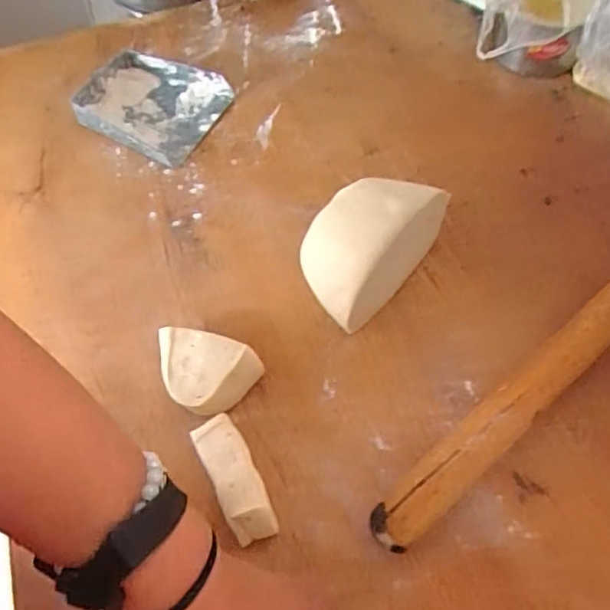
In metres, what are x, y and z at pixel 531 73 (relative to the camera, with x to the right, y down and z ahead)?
(0.277, -0.282, 0.740)

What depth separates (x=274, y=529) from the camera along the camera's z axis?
461 mm

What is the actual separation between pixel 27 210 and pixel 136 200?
121 mm

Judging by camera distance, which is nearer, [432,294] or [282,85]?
[432,294]

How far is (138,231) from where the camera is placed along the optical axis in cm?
64.5

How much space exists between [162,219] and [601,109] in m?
0.527

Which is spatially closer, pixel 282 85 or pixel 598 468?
pixel 598 468

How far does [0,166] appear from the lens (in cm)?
69.2

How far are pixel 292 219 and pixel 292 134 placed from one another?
0.136 metres

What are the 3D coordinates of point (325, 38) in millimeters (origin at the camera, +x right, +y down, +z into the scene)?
(27, -354, 805)

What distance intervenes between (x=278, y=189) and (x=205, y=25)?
33.0 centimetres

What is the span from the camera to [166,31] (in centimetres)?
83.7

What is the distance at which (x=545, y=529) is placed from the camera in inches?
18.43

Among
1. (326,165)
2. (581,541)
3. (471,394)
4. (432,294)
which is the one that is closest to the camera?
(581,541)

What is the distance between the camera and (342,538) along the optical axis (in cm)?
46.0

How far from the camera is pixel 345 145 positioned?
0.678m

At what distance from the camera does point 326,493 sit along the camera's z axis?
0.482 metres

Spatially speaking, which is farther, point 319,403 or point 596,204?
point 596,204

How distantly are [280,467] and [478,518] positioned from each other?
16.2 centimetres

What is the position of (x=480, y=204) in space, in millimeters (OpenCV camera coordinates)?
(187, -107, 648)

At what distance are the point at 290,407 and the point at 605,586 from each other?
0.906 feet

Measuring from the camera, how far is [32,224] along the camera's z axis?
66.5 centimetres

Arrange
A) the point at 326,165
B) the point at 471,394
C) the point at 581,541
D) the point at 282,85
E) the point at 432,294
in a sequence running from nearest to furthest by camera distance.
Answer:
the point at 581,541, the point at 471,394, the point at 432,294, the point at 326,165, the point at 282,85
